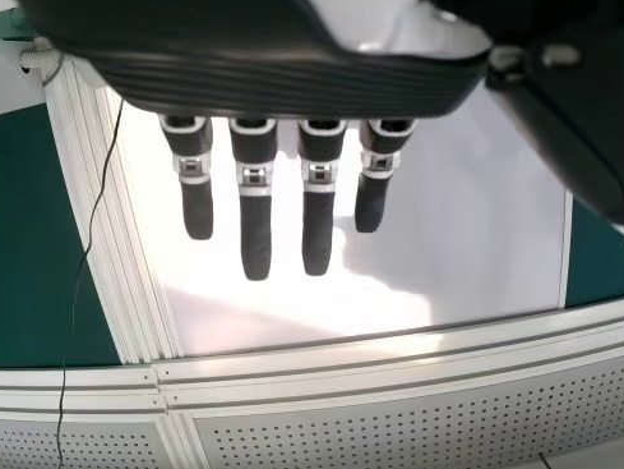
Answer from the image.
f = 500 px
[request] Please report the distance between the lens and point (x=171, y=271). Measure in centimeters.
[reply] 74.4 centimeters
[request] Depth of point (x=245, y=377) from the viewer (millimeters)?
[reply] 805 millimeters
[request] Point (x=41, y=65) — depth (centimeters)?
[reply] 60.3 centimeters
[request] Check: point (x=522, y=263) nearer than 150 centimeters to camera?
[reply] yes
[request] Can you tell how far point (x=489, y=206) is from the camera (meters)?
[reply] 0.715 meters
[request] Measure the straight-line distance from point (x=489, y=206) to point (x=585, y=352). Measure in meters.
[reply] 0.351 meters
